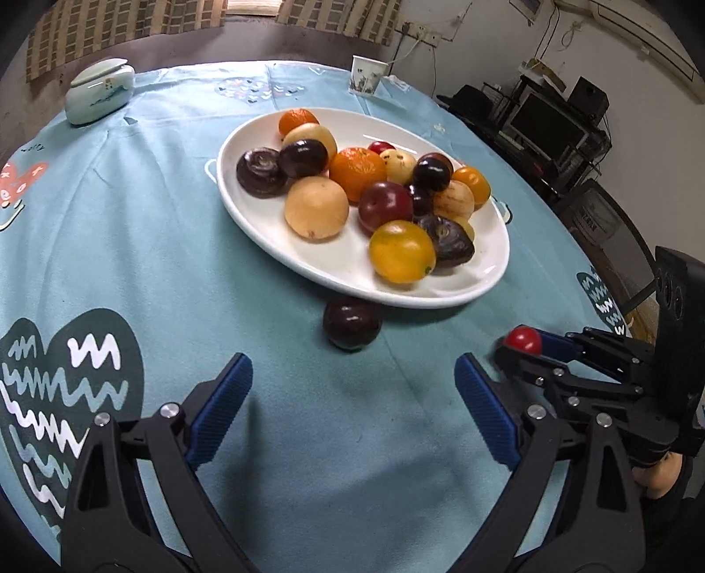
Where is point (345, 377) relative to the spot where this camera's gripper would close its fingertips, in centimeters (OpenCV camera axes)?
(-0.3, 1.6, 0.5)

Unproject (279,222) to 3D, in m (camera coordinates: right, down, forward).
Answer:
(-0.050, -0.039, 0.177)

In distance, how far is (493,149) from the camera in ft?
3.221

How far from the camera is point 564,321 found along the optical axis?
221 millimetres

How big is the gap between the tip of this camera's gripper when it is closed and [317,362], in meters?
0.021

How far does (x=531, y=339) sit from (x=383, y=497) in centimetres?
13.6

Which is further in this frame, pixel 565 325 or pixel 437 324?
pixel 565 325

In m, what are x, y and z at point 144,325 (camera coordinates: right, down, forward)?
(-0.114, 0.025, 0.115)

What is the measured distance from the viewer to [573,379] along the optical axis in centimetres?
10.6

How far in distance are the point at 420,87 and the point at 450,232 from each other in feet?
4.360

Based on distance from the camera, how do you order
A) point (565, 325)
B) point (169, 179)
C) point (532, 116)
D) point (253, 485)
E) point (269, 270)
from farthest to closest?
point (532, 116), point (565, 325), point (169, 179), point (269, 270), point (253, 485)

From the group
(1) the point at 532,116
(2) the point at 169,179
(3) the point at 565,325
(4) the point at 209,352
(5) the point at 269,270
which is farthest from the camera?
(1) the point at 532,116

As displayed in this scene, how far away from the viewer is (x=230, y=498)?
82 mm

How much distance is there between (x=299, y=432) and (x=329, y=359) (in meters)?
0.042

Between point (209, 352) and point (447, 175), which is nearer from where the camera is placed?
point (209, 352)

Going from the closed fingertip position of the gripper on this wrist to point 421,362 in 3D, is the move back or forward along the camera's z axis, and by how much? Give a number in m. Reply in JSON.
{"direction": "forward", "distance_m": 0.024}

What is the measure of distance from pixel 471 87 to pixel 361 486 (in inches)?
58.06

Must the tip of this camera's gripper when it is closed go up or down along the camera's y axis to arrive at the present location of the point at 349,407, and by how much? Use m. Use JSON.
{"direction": "down", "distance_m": 0.030}

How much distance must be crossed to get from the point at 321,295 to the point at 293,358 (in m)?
0.044

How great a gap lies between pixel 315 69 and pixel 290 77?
4.92 inches

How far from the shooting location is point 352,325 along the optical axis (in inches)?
5.06

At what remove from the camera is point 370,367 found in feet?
0.468

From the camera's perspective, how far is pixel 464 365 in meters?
0.103

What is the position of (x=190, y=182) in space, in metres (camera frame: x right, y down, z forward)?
(-0.134, -0.080, 0.185)

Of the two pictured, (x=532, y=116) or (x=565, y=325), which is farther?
(x=532, y=116)

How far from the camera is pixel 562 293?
248 millimetres

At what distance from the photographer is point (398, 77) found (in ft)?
3.304
